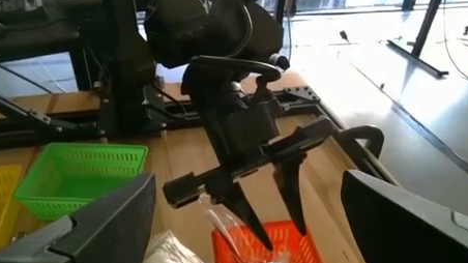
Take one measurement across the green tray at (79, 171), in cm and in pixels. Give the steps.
True span: about 15.2 cm
Edge pixels: (18, 200), (123, 145)
Apparent span = sqrt((123 - 18)^2 + (200 - 145)^2) = 119 px
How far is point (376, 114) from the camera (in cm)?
226.4
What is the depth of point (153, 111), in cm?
64.3
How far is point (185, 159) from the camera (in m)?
0.57
